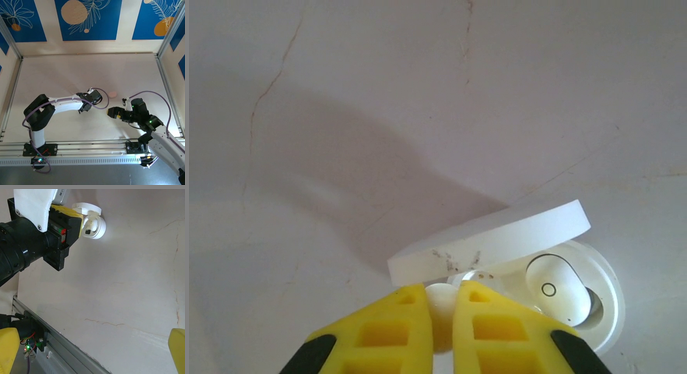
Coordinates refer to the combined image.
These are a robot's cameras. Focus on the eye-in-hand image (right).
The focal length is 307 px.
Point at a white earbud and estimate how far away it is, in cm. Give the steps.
Position in the image: (440, 304)
Endpoints: (441, 283), (441, 350)
Apparent size = 350 - 283 = 67 px
True size ≈ 1.7 cm
Distance from the camera = focal length × true size / apparent size = 307 × 1.7 / 67 = 7.8 cm
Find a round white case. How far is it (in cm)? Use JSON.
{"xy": [605, 307], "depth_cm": 8.8}
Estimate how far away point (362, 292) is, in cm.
15.8
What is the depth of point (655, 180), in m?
0.096
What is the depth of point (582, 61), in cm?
10.5
